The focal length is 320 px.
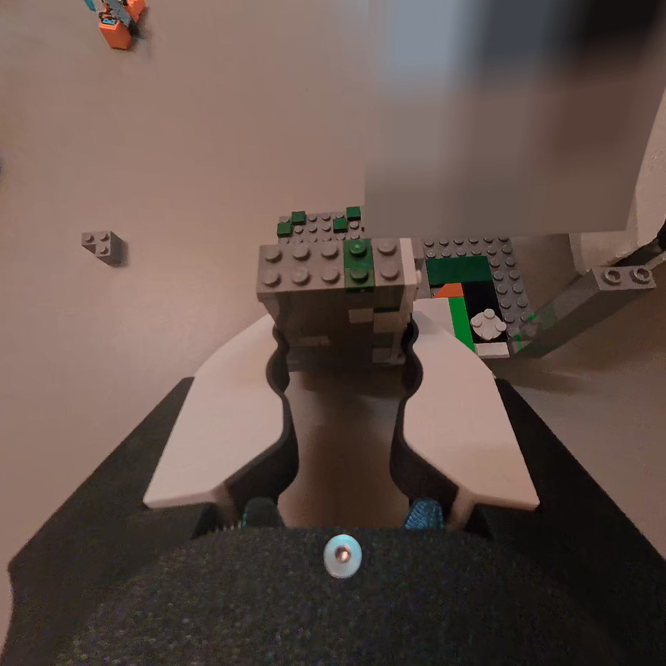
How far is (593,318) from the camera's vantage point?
10.4 cm

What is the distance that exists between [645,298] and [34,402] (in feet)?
1.184

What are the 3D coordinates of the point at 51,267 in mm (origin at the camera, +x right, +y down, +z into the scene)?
(-164, -38, 194)

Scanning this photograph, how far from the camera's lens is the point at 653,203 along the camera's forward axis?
0.079 metres

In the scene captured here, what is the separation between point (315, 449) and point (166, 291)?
12.6 centimetres

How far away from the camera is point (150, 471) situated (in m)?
0.066

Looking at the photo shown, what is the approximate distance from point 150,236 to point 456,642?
0.227 meters

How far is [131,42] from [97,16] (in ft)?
0.116

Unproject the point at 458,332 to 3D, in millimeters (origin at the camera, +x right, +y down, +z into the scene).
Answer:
(59, 0, 146)

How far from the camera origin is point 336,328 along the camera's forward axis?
0.352 ft

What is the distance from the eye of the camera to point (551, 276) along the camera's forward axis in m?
0.195

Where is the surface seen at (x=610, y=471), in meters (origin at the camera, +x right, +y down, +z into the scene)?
(0.154, 0.077, 0.166)

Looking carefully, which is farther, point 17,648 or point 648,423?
point 648,423

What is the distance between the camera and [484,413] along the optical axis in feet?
0.257

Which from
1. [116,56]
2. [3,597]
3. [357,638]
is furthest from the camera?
[116,56]

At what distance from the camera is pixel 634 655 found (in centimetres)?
4.1

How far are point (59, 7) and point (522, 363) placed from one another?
15.88 inches

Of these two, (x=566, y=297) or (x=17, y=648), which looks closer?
(x=17, y=648)

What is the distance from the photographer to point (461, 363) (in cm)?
9.6

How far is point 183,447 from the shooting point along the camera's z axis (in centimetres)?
7.1

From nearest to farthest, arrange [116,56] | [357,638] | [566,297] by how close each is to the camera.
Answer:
[357,638], [566,297], [116,56]

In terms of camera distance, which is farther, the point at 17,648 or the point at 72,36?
the point at 72,36

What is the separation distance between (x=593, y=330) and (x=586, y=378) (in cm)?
3.0
